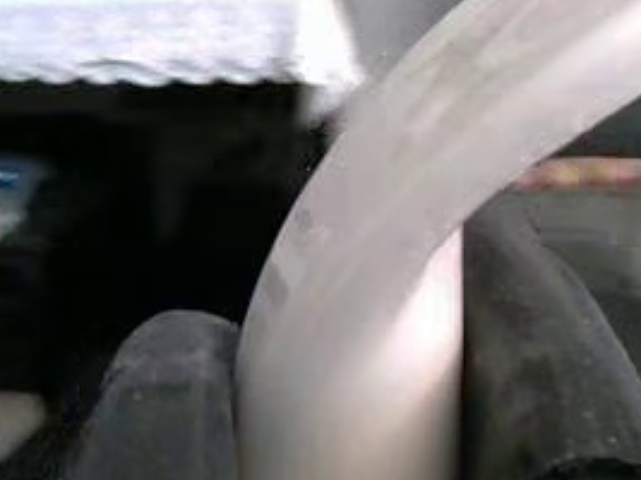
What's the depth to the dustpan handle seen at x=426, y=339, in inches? 2.8 inches
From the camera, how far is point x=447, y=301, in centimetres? 7.2 centimetres
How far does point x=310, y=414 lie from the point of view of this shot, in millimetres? 71 millimetres
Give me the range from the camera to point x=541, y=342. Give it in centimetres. 7.3 centimetres
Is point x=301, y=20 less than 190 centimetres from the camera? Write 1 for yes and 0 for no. 1
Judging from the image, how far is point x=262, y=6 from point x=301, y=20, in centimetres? 4.6 centimetres
